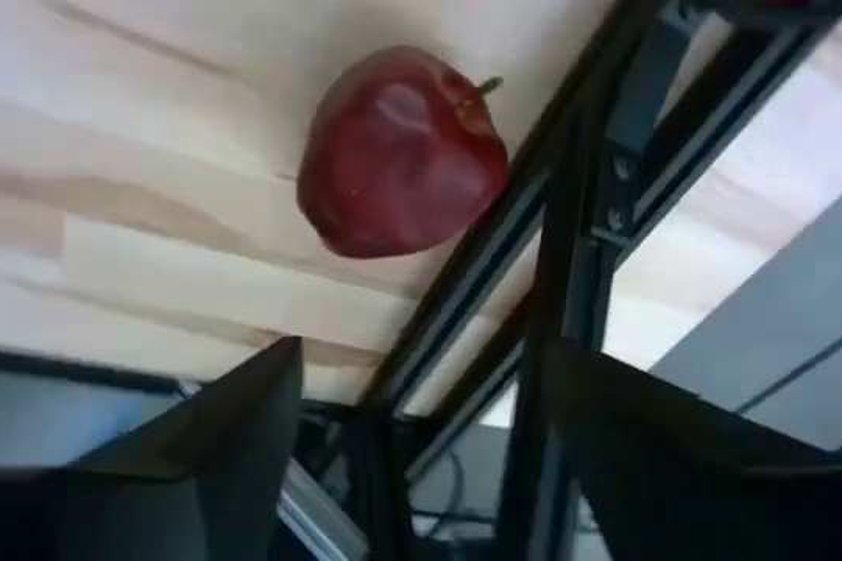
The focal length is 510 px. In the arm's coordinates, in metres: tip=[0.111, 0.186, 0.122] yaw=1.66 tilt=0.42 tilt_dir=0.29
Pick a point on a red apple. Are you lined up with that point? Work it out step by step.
Red apple: at (401, 153)
Spot straight below the gripper: (403, 179)
Offset right in the picture ≈ -0.001 m
Offset up in the picture ≈ 0.007 m
Picture right, in the arm's axes = (cos(yaw), sin(yaw)) = (cos(1.66), sin(1.66)) = (-0.089, 0.996)
Picture up, in the arm's axes = (-sin(yaw), cos(yaw)) = (-0.996, -0.089)
Move = offset right · picture right + offset up · picture up = -0.001 · (-0.089, 0.996) + 0.007 · (-0.996, -0.089) = (-0.007, -0.002) m
Goal = tip + move = (0.111, 0.186) + (-0.007, -0.002) = (0.104, 0.184) m
Length of the move = √((-0.007)² + (-0.002)²) = 0.007 m
Lined up (within 0.02 m)? 0.007 < 0.02, so yes
